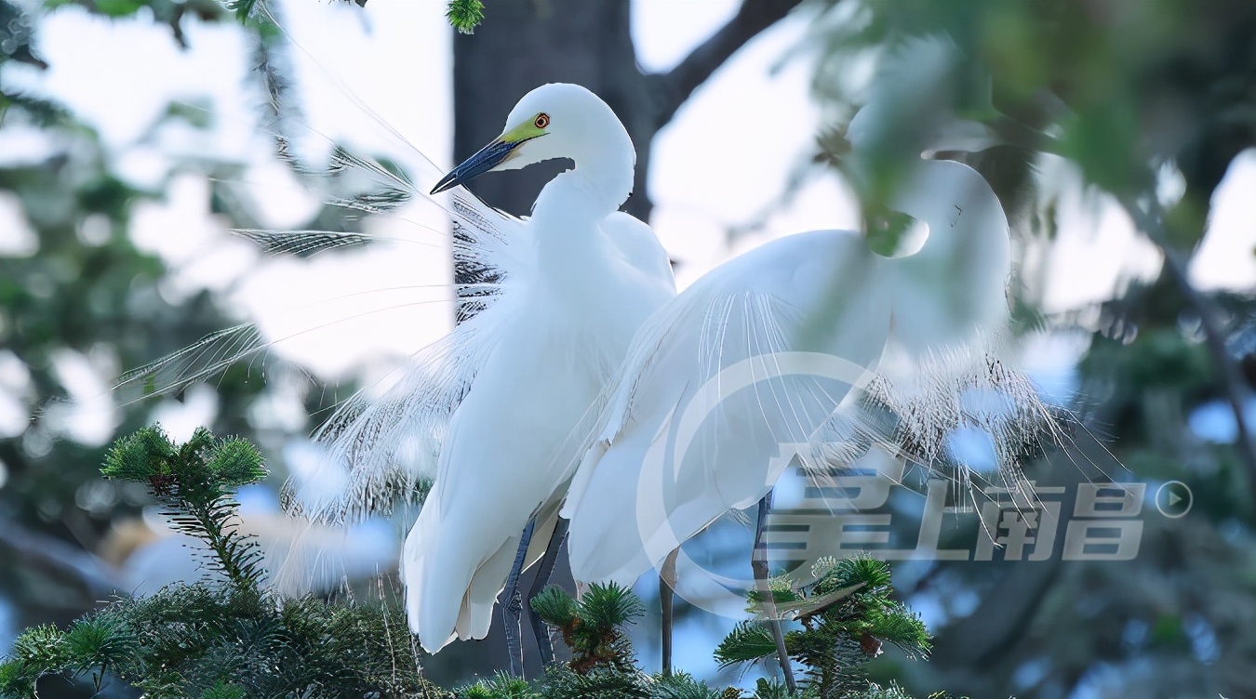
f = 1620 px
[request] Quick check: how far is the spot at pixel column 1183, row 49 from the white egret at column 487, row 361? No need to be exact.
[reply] 0.9 metres
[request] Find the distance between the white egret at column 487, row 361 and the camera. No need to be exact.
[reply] 1.4 metres
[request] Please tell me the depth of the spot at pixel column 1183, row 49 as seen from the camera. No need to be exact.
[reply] 0.6 metres
